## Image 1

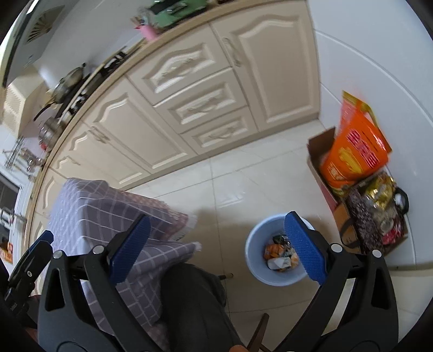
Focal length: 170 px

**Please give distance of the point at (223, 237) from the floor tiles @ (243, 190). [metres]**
0.284m

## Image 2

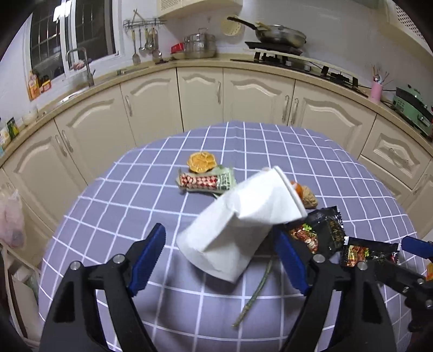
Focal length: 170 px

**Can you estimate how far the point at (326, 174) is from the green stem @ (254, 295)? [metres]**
0.192m

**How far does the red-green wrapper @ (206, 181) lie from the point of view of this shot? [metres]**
0.187m

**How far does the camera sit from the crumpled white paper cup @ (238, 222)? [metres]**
0.094m

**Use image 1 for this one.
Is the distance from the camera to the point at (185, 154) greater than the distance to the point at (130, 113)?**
yes

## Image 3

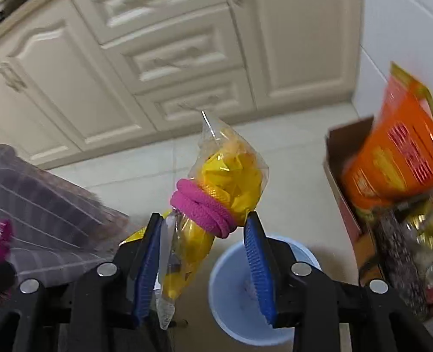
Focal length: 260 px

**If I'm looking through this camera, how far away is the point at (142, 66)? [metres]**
0.771m

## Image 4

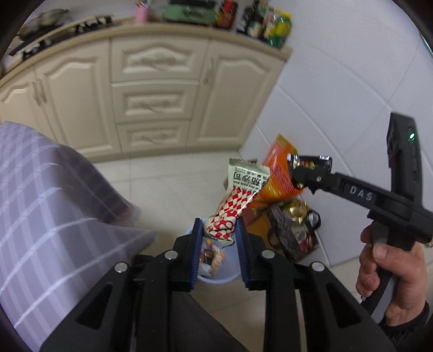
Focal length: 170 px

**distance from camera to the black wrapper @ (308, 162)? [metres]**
0.197m

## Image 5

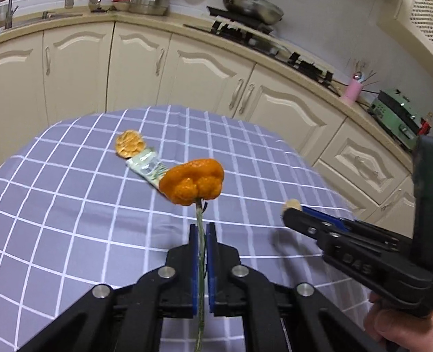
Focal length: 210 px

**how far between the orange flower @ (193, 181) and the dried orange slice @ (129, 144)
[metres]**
0.152m

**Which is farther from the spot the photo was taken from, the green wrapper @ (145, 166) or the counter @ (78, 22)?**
the counter

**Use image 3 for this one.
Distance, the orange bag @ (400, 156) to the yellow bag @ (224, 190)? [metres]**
0.620m

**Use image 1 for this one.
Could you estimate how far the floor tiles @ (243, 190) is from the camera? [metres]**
0.913m

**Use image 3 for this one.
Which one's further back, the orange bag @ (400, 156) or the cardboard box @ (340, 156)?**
the cardboard box

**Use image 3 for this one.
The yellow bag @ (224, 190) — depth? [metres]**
0.115m

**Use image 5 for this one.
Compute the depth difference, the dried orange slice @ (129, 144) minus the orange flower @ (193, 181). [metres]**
0.115m

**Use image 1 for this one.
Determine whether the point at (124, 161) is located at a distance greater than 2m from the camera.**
no

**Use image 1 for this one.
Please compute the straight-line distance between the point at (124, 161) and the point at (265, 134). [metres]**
0.942m

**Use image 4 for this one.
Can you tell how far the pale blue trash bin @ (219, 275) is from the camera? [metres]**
0.668m

